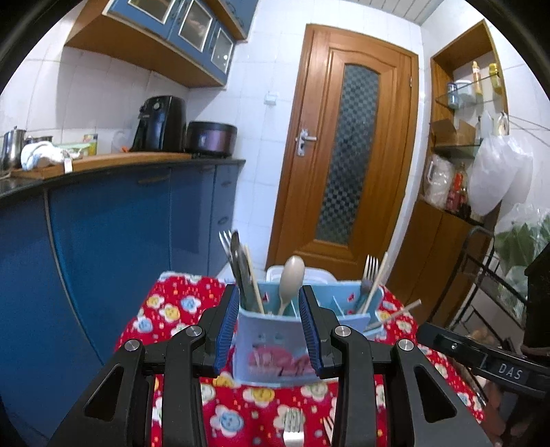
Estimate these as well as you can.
(1) Camera distance of the spot at pixel (294, 339)?
(a) 205 mm
(b) 409 mm
Solution: a
(2) Let me know the depth of the spot at pixel (426, 214).
(a) 993 mm
(b) 569 mm
(c) 326 mm
(d) 1733 mm
Solution: a
(3) Work out how far the spot at pixel (307, 366) is from the camera's viewpoint.
(a) 230 mm
(b) 113 mm
Solution: a
(4) Which would the camera see as farther away: the spot at pixel (383, 304) or the spot at pixel (275, 72)?
(a) the spot at pixel (383, 304)
(b) the spot at pixel (275, 72)
Solution: b
(5) Can you tell if the spot at pixel (429, 187) is more than 2000 mm away from the camera?
(a) Yes
(b) No
Solution: b
